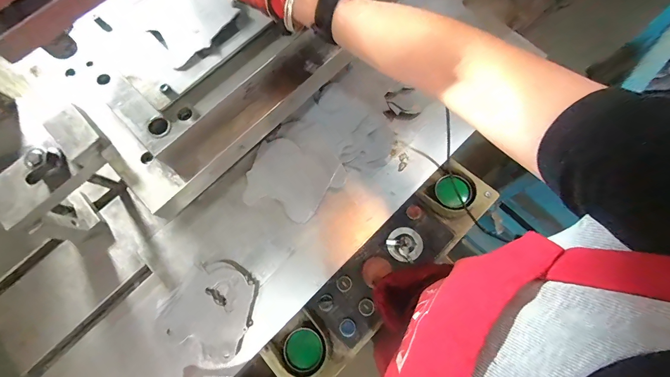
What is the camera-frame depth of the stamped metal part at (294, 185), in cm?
59.9
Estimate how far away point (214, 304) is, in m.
0.526
